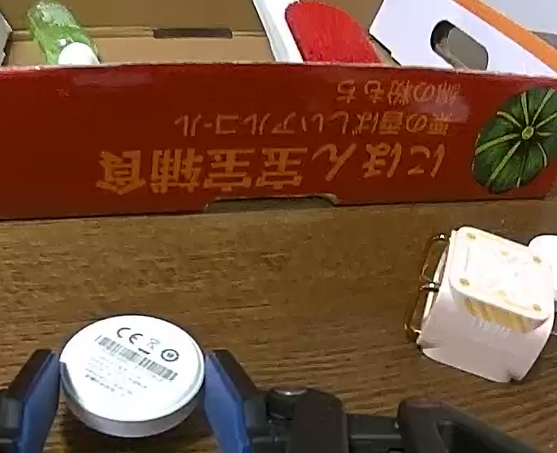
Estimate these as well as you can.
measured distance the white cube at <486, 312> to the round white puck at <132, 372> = 11.5cm.
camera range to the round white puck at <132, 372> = 14.0cm.
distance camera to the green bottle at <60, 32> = 33.6cm.
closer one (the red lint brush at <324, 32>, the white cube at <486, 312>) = The white cube.
